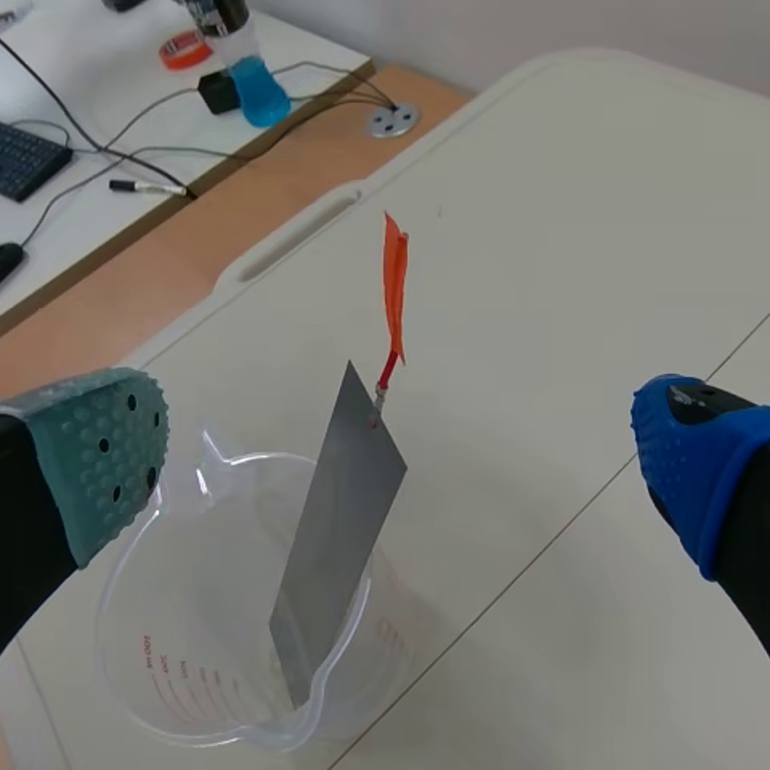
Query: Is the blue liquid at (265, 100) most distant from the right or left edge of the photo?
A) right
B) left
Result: A
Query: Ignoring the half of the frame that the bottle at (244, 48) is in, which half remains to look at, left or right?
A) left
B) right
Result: B
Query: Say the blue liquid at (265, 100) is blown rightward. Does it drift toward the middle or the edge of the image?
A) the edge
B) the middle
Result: B
